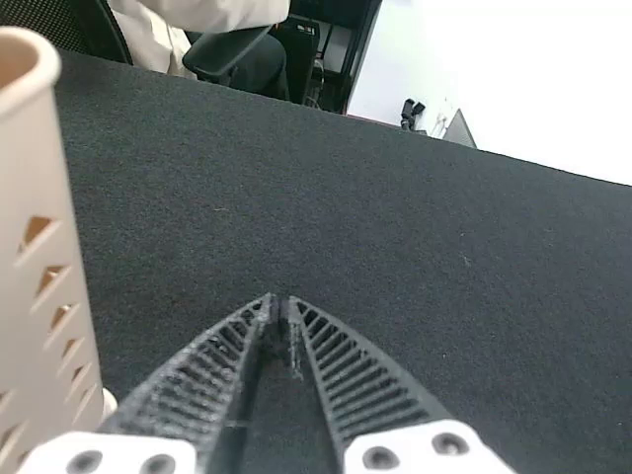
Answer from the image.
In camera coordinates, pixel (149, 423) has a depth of 0.087 m.
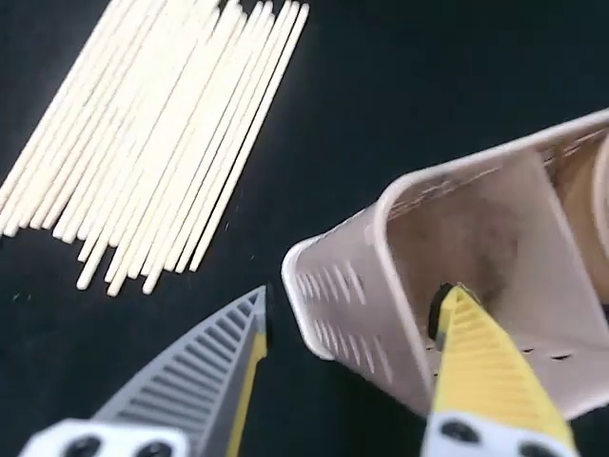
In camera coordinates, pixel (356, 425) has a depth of 0.257 m.
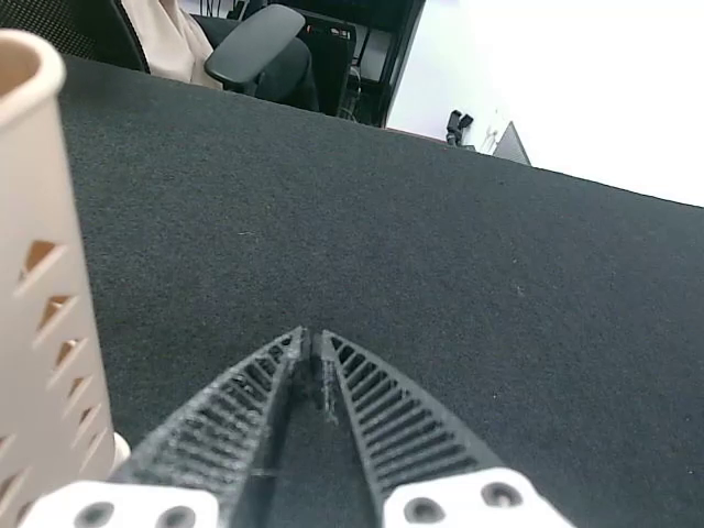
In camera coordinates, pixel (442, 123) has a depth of 2.001 m.
